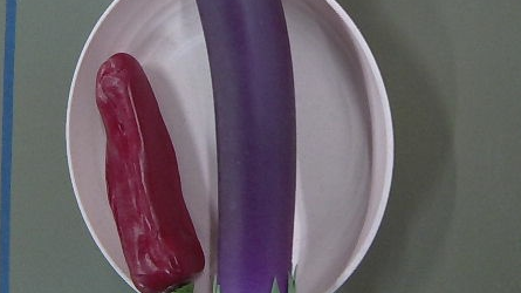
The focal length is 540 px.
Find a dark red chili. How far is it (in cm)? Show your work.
Pixel: (163, 253)
Opposite edges: (109, 58), (173, 289)
Apparent size = √((173 − 109)² + (289 − 58)²) = 240 px
Actual size ≈ 14.4 cm
Depth = focal length × actual size / apparent size = 540 × 14.4 / 240 = 32.4 cm
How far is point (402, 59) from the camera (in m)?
0.311
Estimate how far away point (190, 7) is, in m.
0.339
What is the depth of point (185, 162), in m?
0.347
